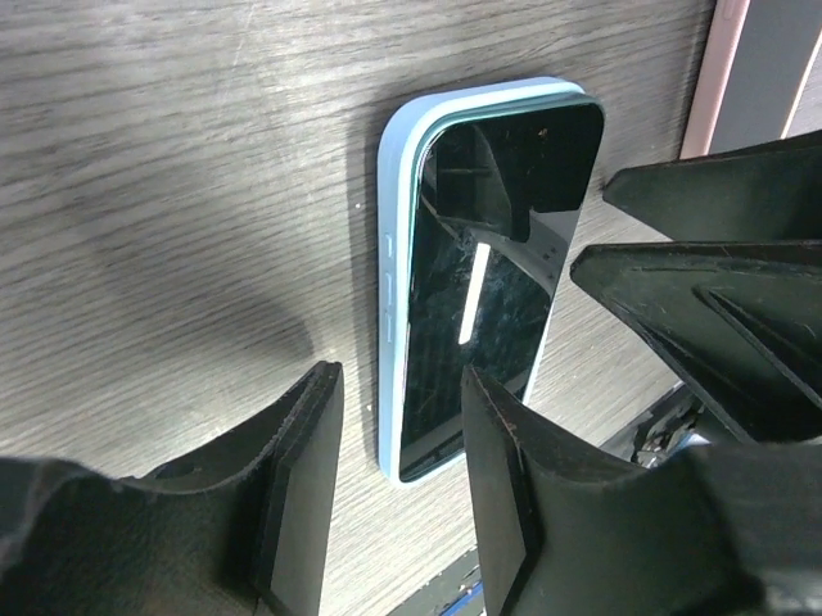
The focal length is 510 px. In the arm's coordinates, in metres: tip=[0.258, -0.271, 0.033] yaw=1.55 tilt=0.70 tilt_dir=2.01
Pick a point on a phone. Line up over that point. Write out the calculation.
Phone: at (483, 167)
Going straight down, the gripper lands at: (371, 346)
Error right in the picture ~ 0.029 m
Error up in the picture ~ 0.056 m
Picture right, in the arm's axes = (cos(yaw), sin(yaw)) = (cos(1.55), sin(1.55)) = (0.021, 1.000)
Picture up, in the arm's axes = (-sin(yaw), cos(yaw)) = (-1.000, 0.021)
Move = error right * picture right + error up * picture up = 0.029 * (0.021, 1.000) + 0.056 * (-1.000, 0.021) = (-0.055, 0.030) m
Goal = tip + move = (0.258, -0.271) + (-0.055, 0.030) = (0.203, -0.241) m
Length of the move = sqrt((-0.055)**2 + 0.030**2) = 0.063 m
Already lined up (within 0.02 m)? 0.063 >= 0.02, so no
